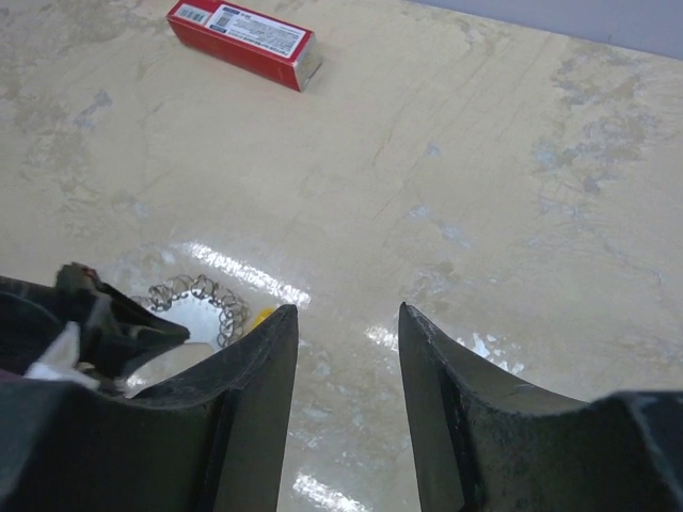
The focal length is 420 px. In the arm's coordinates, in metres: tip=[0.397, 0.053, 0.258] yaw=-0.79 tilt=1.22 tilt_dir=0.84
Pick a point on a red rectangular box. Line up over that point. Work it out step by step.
Red rectangular box: pixel (279, 50)
Going straight down, the gripper lands at: (390, 372)
Error right in the picture: about -0.105 m
Error up in the picture: about 0.332 m
Picture right, in the arm's axes = (cos(yaw), sin(yaw)) = (cos(-0.79), sin(-0.79)) = (0.704, -0.710)
Picture up, in the arm's axes = (-sin(yaw), cos(yaw)) = (0.710, 0.704)
Move = error right * picture right + error up * picture up = -0.105 * (0.704, -0.710) + 0.332 * (0.710, 0.704) = (0.162, 0.308) m
Goal = tip + move = (0.397, 0.053) + (0.162, 0.308) = (0.559, 0.361) m
Distance to move = sqrt(0.162^2 + 0.308^2) = 0.348 m
Lined up already (within 0.02 m)? 0.348 >= 0.02, so no
